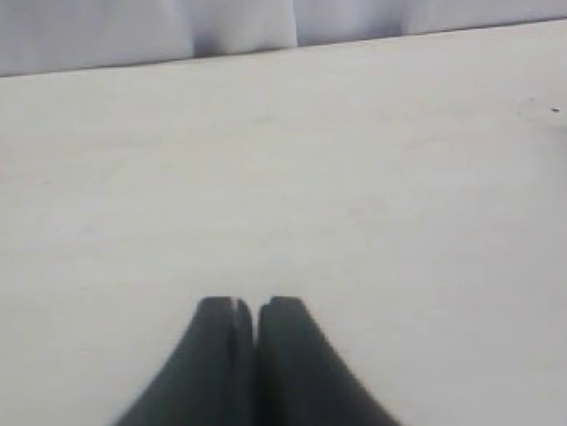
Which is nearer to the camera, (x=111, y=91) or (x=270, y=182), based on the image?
(x=270, y=182)

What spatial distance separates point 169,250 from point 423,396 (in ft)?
0.55

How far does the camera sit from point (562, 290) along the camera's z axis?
415 millimetres

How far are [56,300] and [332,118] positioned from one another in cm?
23.8

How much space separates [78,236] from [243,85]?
20.7 cm

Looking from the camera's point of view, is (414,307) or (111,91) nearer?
(414,307)

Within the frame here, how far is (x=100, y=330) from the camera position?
411 millimetres

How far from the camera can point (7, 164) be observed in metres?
0.55

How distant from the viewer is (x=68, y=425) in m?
0.36

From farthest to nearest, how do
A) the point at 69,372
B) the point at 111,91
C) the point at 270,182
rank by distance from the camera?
the point at 111,91 → the point at 270,182 → the point at 69,372

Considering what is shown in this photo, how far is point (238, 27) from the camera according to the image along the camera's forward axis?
0.67 meters

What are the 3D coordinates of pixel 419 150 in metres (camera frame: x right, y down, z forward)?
(0.088, -0.040, 0.533)

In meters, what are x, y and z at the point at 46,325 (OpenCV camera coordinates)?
(-0.119, 0.056, 0.417)

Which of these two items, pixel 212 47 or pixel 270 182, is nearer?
pixel 270 182

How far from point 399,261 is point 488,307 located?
2.15 inches

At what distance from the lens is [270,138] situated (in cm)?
55.8

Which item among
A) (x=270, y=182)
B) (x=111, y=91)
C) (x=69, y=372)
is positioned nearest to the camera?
(x=69, y=372)

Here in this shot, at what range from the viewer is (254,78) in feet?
2.10

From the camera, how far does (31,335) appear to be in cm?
41.0

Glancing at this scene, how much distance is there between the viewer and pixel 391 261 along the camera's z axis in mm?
442

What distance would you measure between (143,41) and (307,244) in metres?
0.29

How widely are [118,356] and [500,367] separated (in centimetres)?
17.6

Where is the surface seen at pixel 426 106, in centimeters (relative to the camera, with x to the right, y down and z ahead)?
(10.0, -7.5, 58.1)
